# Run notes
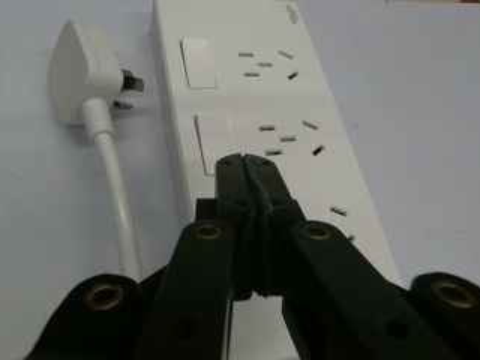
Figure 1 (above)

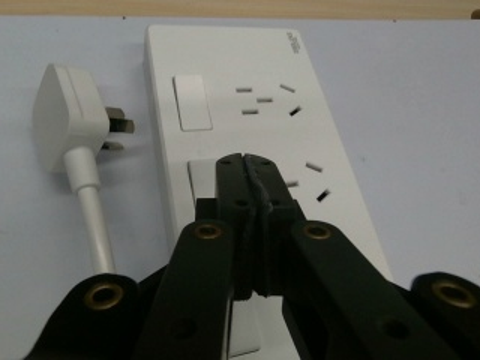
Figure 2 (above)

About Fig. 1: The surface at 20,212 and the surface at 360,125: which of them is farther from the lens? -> The surface at 360,125.
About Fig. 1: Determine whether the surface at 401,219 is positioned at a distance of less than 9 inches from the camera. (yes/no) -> Yes.
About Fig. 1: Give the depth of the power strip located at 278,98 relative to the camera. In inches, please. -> 6.4 inches.
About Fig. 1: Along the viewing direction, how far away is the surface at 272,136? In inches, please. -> 6.0 inches.
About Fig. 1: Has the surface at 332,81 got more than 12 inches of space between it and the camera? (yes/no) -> No.
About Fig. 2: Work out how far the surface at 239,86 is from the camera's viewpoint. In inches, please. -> 6.2 inches.
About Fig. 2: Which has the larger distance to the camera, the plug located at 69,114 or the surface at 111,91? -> The surface at 111,91.
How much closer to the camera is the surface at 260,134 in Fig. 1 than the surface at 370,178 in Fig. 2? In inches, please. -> 1.4 inches.
